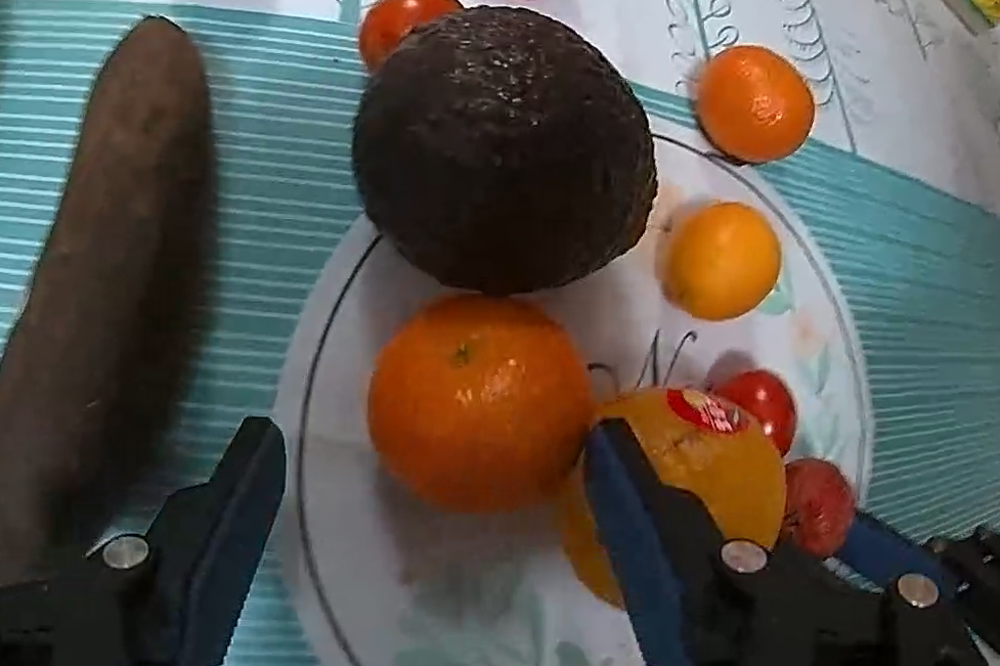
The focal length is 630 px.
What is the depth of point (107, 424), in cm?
10.3
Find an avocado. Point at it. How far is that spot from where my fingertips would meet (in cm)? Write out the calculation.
Where the fingertips would meet: at (425, 438), depth ≈ 13.1 cm
Avocado: at (501, 144), depth ≈ 10.6 cm
Forward = object depth − fingertip depth = 10.6 − 13.1 = -2.5 cm
Right of the fingertips ≈ 1.3 cm
Down from the fingertips ≈ -5.7 cm
Straight-line distance = √(forward² + right² + down²) = √((-2.5)² + 1.3² + (-5.7)²) = 6.4 cm
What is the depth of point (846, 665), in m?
0.06
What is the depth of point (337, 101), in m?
0.16
